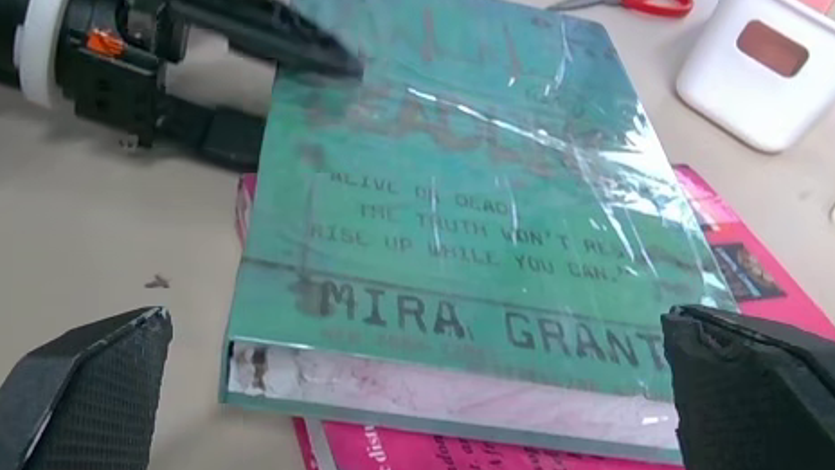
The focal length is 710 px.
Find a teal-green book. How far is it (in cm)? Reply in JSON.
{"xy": [475, 240], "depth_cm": 23.9}
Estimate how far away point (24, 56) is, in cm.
24.8
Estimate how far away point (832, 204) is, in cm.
43.1
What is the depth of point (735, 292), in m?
0.302
